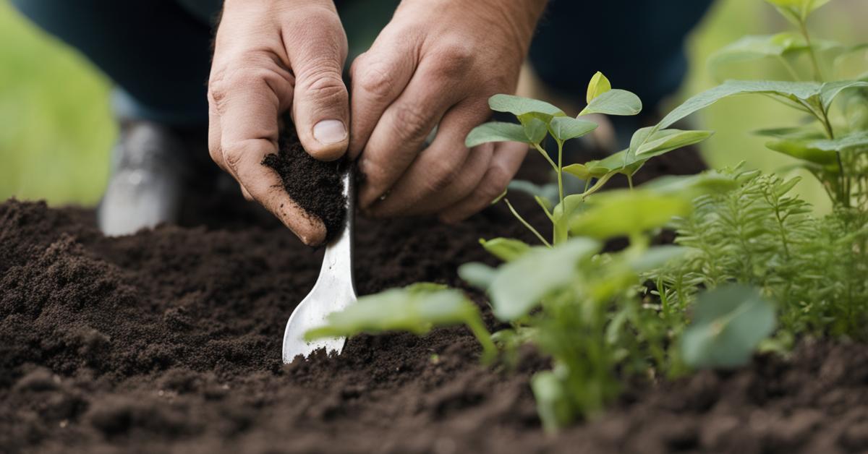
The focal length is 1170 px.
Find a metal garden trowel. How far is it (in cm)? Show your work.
Location: (326, 288)
Edge pixels: (290, 362), (352, 165)
Span in the image = sqrt((352 - 290)^2 + (362 - 165)^2) = 207 px
Real span ≈ 11.4 cm
Depth = focal length * real span / span in the image = 1170 * 11.4 / 207 = 64.4 cm
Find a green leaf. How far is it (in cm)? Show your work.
Location: (407, 314)
Edge pixels: (304, 333), (478, 314)
Span in the image = sqrt((478 - 304)^2 + (333 - 314)^2) = 175 px
Real span ≈ 6.8 cm
Depth = focal length * real span / span in the image = 1170 * 6.8 / 175 = 45.5 cm
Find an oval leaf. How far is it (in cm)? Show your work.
Location: (537, 277)
Edge pixels: (492, 306), (592, 240)
Span in the image = sqrt((592 - 492)^2 + (306 - 240)^2) = 120 px
Real span ≈ 4.4 cm
Depth = focal length * real span / span in the image = 1170 * 4.4 / 120 = 42.9 cm
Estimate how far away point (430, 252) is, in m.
0.786
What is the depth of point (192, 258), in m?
0.776
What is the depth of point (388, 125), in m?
0.675
